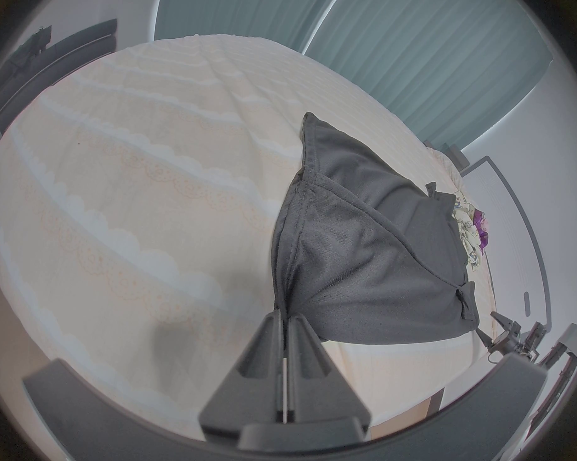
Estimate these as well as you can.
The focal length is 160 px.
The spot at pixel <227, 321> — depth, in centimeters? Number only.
8.3
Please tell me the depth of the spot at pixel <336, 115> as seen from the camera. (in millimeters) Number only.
297
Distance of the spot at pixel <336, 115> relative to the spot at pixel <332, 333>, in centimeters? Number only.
38.1
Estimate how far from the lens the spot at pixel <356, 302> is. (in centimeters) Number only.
12.3
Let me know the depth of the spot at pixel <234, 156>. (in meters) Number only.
0.135
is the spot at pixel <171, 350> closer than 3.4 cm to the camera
No
